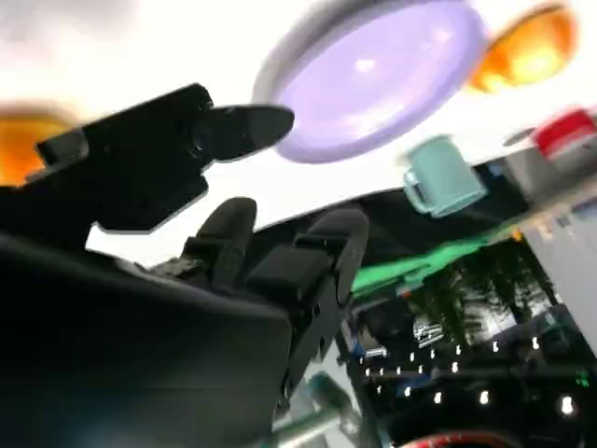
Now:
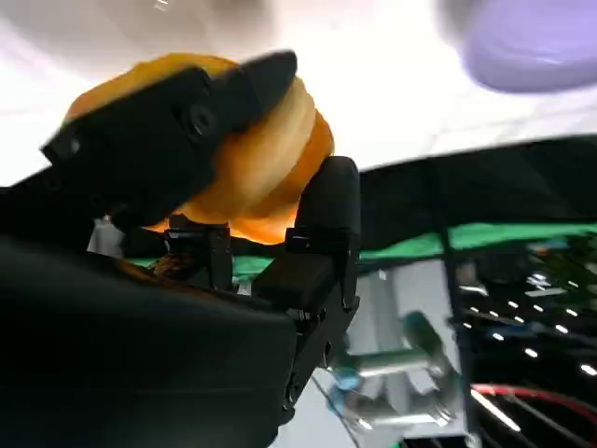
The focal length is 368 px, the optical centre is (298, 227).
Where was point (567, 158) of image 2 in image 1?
[395, 212]
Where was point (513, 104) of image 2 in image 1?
[324, 171]
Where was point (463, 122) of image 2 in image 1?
[297, 187]
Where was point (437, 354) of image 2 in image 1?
[346, 408]
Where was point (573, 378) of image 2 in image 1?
[476, 411]
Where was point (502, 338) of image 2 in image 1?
[409, 393]
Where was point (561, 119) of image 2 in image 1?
[362, 179]
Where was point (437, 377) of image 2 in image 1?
[353, 434]
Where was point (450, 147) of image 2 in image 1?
[297, 207]
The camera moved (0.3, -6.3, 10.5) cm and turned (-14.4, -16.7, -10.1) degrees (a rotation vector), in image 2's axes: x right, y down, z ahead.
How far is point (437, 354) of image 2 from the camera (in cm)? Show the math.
Match in image 1: (346, 408)
Lens distortion: small
Without the rotation = (346, 408) rotated by (14.4, 16.7, 10.1) degrees = (428, 327)
Parallax in y = 327 - 354 = -27 px
Pixels from centre = 327 - 227 = 100 px
Depth = (focal length * move down - pixels from centre * move ahead) / parallax = (368 * (-6.3) - 100 * 10.5) / (-27) = (-2318.4 - 1050) / (-27) = -3368.4 / (-27) = 124.8 cm
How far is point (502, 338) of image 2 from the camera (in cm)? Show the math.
Match in image 1: (409, 393)
Lens distortion: small
Without the rotation = (409, 393) rotated by (14.4, 16.7, 10.1) degrees = (498, 331)
Parallax in y = 331 - 338 = -7 px, too small to triangulate
Depth by eye ~ 455.0 cm
